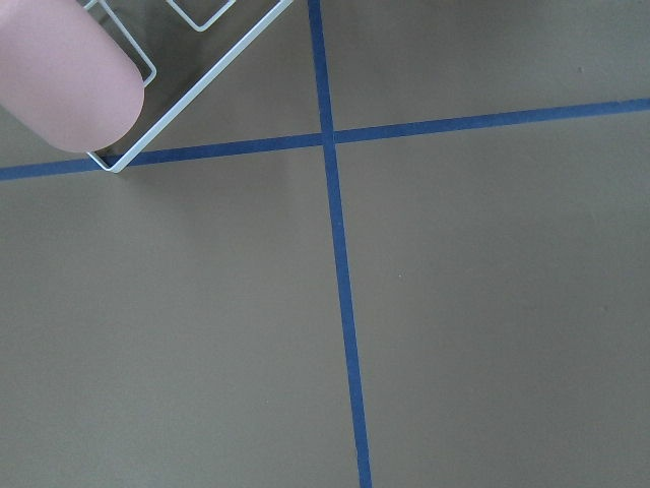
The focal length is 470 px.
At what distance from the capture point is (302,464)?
0.383 meters

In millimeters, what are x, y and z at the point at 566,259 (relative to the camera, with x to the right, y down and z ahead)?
(193, 10, 379)

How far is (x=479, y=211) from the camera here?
0.378 meters

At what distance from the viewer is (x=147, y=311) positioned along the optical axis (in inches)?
14.90

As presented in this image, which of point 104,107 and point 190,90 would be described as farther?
point 190,90

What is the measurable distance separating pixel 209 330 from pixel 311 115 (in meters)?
0.190

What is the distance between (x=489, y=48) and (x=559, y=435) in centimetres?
31.7

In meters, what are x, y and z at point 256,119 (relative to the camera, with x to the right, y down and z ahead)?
(-0.055, -0.101, 0.374)

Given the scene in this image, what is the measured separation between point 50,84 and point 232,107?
14.1 cm

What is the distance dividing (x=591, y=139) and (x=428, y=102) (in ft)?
0.440

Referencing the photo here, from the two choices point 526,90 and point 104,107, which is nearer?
point 104,107

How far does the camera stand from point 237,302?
1.243 feet

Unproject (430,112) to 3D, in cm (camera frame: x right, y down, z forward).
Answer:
(8.3, -10.6, 37.4)

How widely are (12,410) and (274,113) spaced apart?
0.319 m

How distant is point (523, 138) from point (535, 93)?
0.122 ft

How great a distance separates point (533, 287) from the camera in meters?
0.380

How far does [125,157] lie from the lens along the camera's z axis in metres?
0.364

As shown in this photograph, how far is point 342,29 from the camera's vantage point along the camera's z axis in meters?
0.372

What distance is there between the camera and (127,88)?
295 mm

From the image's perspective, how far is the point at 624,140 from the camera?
0.376m
